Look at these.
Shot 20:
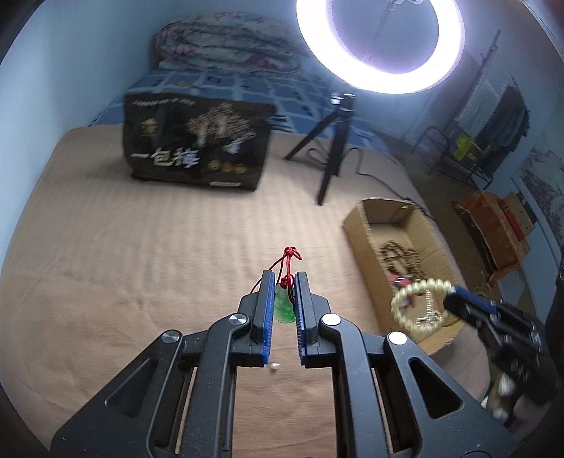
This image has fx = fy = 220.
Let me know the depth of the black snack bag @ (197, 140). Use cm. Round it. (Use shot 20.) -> Roughly 29 cm from the viewpoint.
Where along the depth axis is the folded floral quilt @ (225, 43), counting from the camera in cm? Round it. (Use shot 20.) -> It's about 70 cm away.
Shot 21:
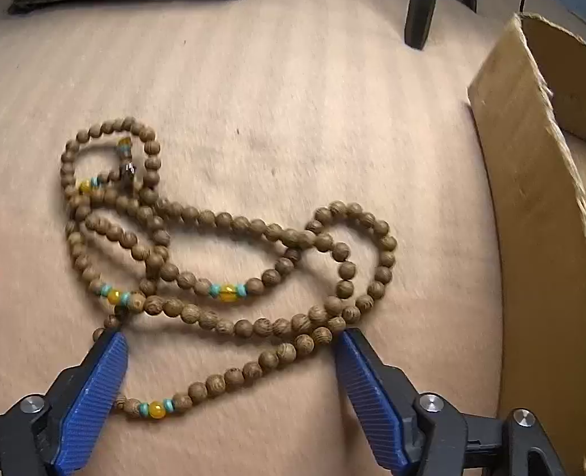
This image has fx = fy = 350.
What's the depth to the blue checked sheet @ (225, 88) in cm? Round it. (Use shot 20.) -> I'd estimate 67 cm.
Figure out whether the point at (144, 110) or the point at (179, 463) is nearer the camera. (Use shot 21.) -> Going with the point at (179, 463).
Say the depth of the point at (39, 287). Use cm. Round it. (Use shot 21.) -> That's 11 cm.
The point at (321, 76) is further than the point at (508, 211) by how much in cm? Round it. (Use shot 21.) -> About 4 cm.
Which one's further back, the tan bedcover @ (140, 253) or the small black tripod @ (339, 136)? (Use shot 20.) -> I'd go with the small black tripod.
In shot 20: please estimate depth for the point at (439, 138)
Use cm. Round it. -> Estimated at 164 cm.
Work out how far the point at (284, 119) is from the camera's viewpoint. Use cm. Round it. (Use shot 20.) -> It's roughly 61 cm from the lens.
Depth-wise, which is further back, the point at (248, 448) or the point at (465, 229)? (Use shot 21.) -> Probably the point at (465, 229).
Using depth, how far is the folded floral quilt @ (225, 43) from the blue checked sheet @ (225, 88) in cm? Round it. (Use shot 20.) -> Estimated: 32 cm.
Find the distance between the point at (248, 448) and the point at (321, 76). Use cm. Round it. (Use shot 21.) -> Straight line: 17 cm.
